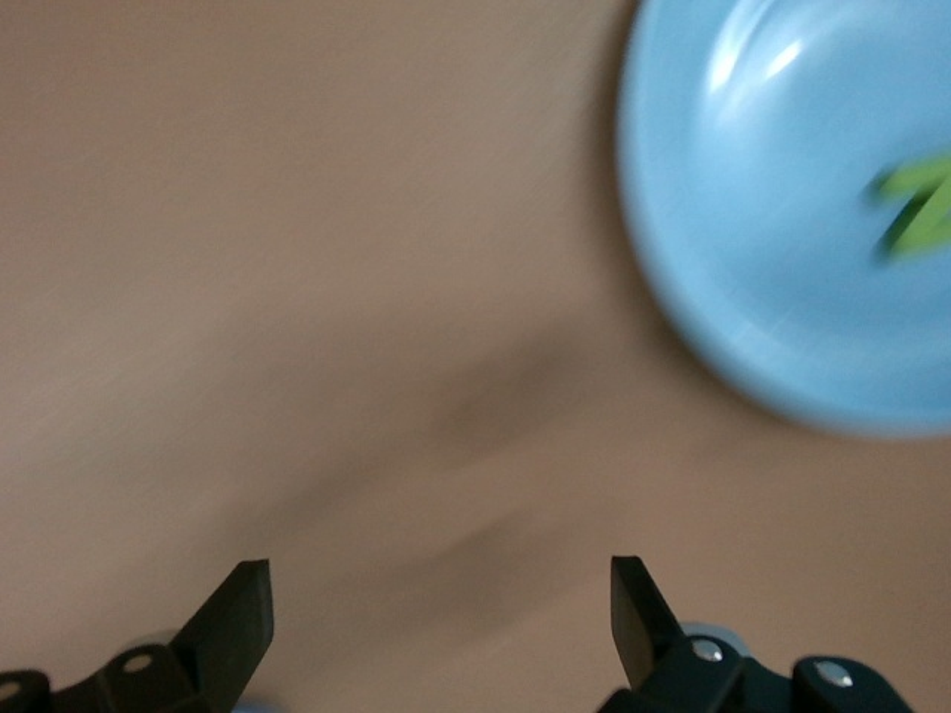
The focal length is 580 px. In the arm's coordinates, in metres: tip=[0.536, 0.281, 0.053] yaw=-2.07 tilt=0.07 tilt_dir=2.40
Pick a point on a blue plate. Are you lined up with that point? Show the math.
Blue plate: at (767, 110)
Where the gripper would land: (451, 487)
Offset right in the picture: about 0.108 m
Offset up in the picture: about 0.134 m
Picture right, in the arm's axes = (cos(yaw), sin(yaw)) = (cos(-2.07), sin(-2.07)) = (-0.479, -0.878)
Picture up, in the arm's axes = (-sin(yaw), cos(yaw)) = (0.878, -0.479)
Move = offset right * picture right + offset up * picture up = 0.108 * (-0.479, -0.878) + 0.134 * (0.878, -0.479) = (0.066, -0.159) m
New position = tip + move = (0.536, 0.281) + (0.066, -0.159) = (0.602, 0.122) m
Distance to move = sqrt(0.066^2 + (-0.159)^2) = 0.172 m
Lined up (within 0.02 m)? 0.172 >= 0.02, so no
